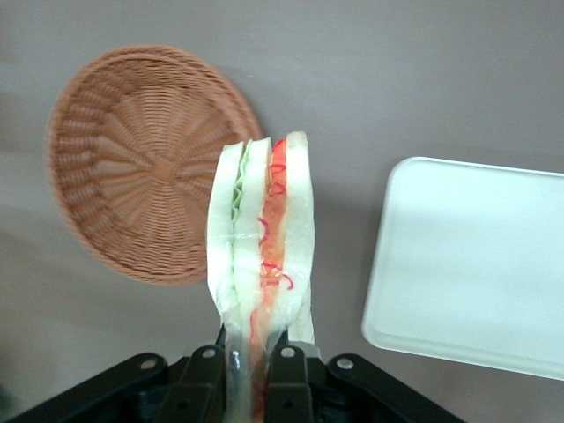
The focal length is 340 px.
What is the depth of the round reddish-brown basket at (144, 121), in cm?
43.3
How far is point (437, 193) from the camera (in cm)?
42.5
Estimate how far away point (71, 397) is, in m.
0.09
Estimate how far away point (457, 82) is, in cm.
39.6
